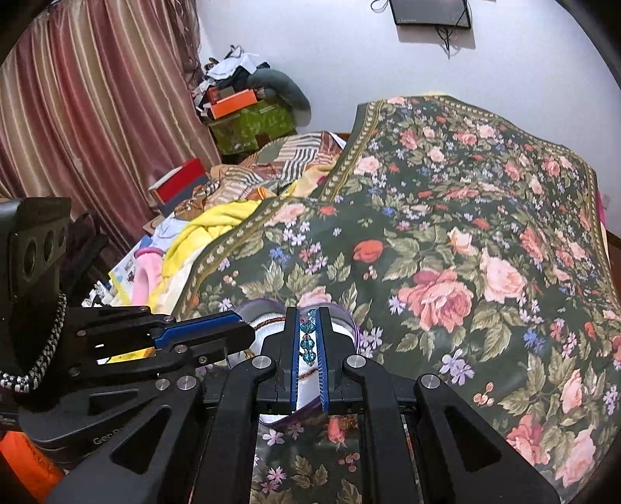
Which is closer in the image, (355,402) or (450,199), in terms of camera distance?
(355,402)

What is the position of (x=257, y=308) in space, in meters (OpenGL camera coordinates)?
(-0.036, -0.042, -0.187)

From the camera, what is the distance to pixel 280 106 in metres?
1.38

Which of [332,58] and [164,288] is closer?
[164,288]

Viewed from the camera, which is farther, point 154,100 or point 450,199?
point 154,100

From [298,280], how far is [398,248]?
0.10 m

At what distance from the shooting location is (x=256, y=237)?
283mm

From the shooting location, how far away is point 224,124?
4.364ft

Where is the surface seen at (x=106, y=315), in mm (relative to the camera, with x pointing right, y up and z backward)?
(-119, -36, -107)

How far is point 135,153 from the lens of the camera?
1.23 m

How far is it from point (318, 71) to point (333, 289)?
1535mm

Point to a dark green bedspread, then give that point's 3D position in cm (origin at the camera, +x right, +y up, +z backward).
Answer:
[446,240], at (13.5, 1.4, -19.6)

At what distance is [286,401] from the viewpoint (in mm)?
61

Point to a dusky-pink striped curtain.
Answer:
(89, 116)

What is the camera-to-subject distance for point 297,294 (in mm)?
225

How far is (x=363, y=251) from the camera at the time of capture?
216mm

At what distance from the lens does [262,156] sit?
0.99 m

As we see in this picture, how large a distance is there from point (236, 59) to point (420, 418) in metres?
1.72

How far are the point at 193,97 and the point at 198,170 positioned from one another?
0.88m
